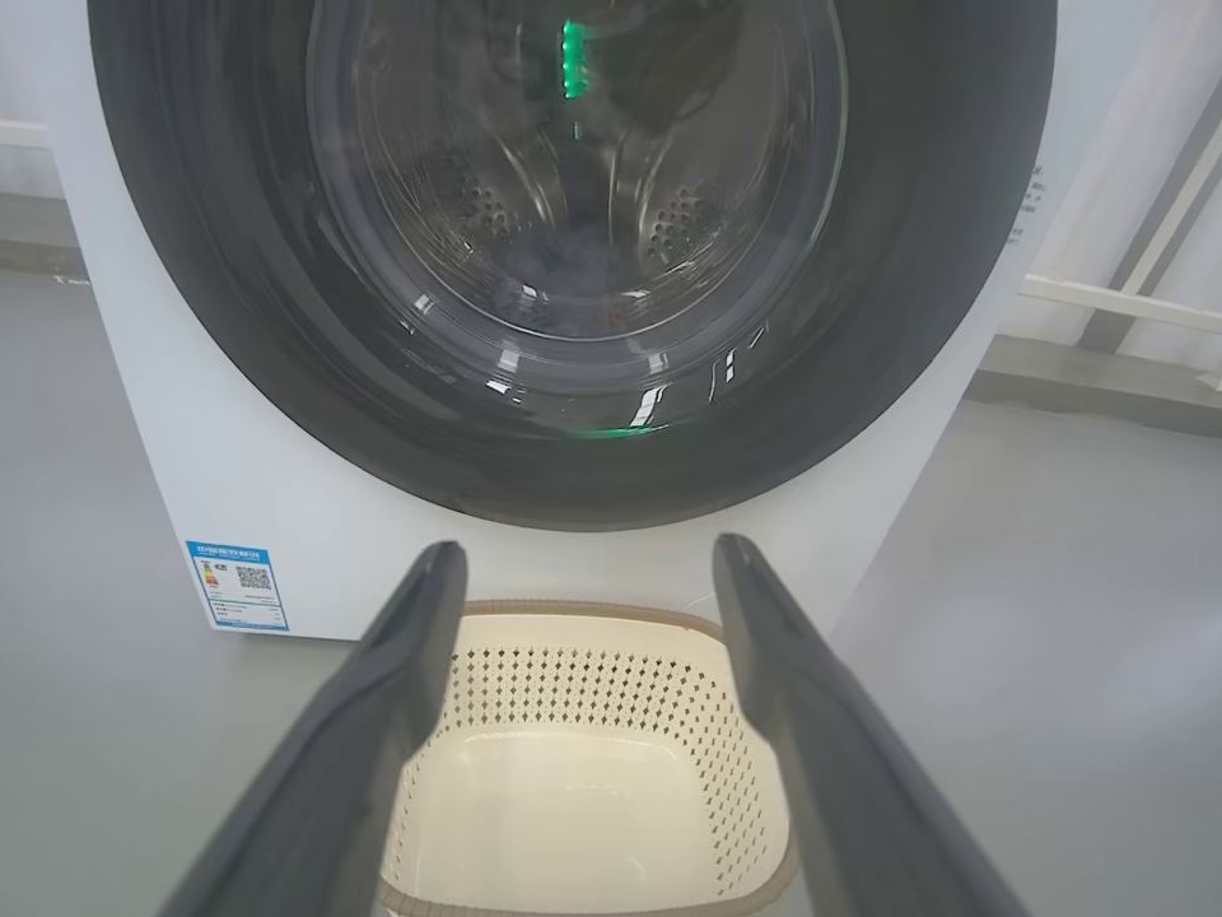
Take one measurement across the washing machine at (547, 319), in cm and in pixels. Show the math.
Physical span ≈ 55.9 cm
Opposite edges: (103, 319), (998, 319)
Apparent span = 998 - 103 = 895 px
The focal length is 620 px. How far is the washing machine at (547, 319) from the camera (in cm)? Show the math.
Depth = focal length * physical span / apparent span = 620 * 55.9 / 895 = 38.7 cm
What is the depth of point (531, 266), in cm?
40.4
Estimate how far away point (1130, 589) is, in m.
0.80
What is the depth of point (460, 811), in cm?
47.5
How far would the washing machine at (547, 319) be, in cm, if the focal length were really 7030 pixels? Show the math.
Depth = focal length * physical span / apparent span = 7030 * 55.9 / 895 = 439.1 cm
